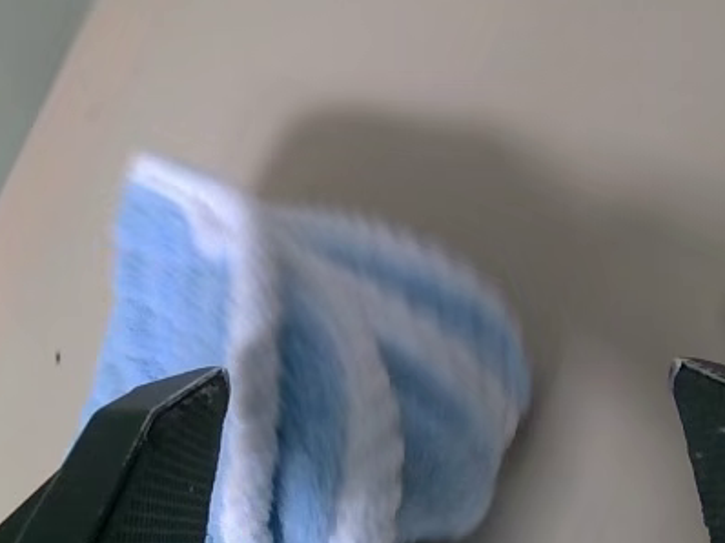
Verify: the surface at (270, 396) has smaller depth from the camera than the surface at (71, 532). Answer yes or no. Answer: no
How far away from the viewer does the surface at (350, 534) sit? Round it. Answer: About 10 centimeters.
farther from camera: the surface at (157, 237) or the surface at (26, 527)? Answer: The surface at (157, 237) is the more distant one.
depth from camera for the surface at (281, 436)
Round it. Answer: It's 10 centimeters away.
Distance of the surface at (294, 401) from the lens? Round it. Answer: I'd estimate 10 centimeters.
